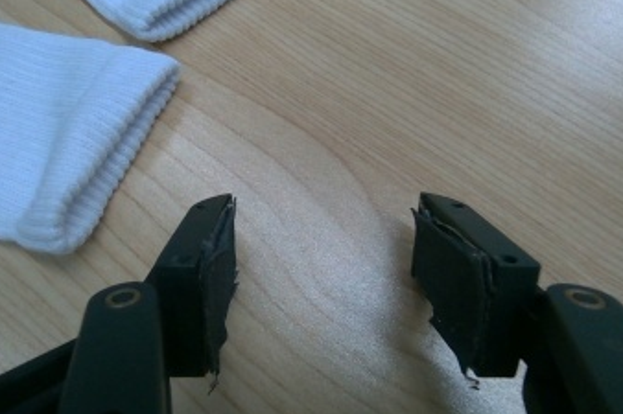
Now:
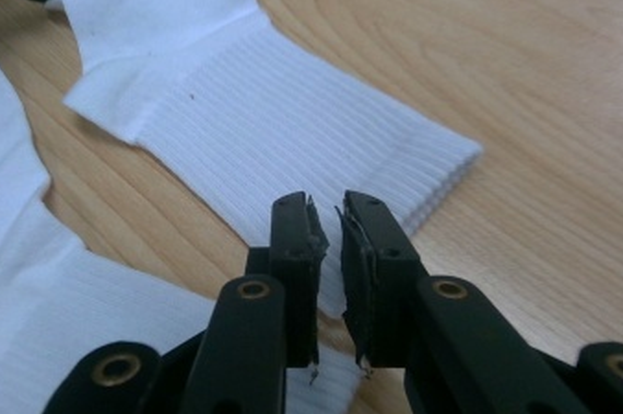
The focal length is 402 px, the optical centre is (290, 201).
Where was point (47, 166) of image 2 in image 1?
out of view
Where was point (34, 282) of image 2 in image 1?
out of view
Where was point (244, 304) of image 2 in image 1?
on the gripper
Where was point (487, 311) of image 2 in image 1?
on the gripper
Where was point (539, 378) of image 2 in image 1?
on the gripper
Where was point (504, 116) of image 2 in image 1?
out of view
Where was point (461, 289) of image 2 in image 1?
on the gripper
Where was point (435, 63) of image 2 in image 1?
out of view
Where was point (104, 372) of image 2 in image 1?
on the gripper
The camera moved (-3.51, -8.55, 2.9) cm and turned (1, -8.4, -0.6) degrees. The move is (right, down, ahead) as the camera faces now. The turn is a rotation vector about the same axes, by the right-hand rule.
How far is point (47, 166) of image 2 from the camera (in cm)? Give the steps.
In image 1: out of view, so can't triangulate
Depth ≈ 16.0 cm
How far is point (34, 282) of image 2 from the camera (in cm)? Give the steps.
In image 1: out of view, so can't triangulate
Depth ≈ 13.5 cm
